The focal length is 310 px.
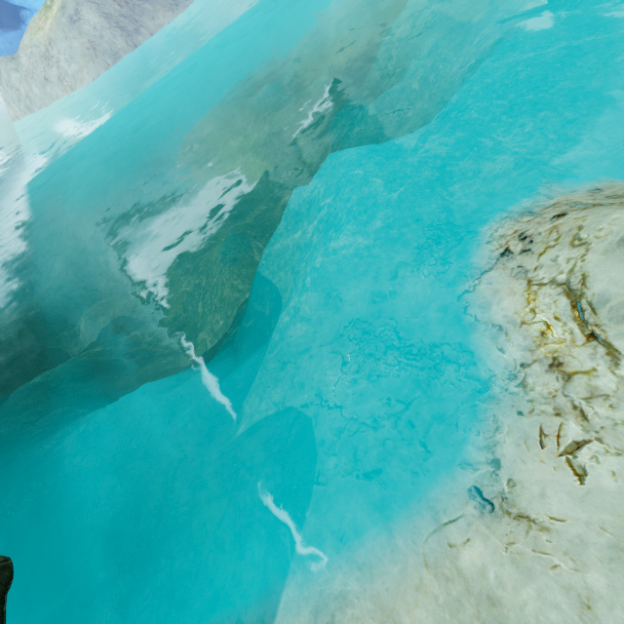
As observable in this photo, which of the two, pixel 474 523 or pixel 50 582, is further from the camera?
pixel 50 582

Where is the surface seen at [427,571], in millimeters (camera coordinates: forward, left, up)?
(3139, -1162, -2614)

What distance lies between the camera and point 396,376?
4.64 metres

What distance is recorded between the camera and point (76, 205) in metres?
23.0

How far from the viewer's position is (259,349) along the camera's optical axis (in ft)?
25.3

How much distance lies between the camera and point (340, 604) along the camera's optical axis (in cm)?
332

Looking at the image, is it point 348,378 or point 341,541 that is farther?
point 348,378

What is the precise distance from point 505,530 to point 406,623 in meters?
1.28

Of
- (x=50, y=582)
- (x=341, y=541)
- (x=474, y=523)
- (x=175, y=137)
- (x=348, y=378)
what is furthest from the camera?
(x=175, y=137)

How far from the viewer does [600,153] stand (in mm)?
5305

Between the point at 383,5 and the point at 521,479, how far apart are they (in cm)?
2893

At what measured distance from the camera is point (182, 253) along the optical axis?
789 inches

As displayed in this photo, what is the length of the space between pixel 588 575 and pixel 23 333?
92.9 feet

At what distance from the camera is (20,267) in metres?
26.7

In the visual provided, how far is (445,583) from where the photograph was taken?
2990 millimetres

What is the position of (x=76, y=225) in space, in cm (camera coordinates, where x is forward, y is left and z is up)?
(2361, 1782, 653)

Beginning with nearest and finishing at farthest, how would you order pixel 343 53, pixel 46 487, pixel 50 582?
pixel 50 582 < pixel 46 487 < pixel 343 53

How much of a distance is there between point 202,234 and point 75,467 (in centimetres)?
1736

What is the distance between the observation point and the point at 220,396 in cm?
681

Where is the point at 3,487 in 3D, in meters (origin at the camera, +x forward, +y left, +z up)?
(7.26, 7.18, -4.07)

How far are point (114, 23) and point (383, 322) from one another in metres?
34.1

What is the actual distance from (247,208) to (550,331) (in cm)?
2109
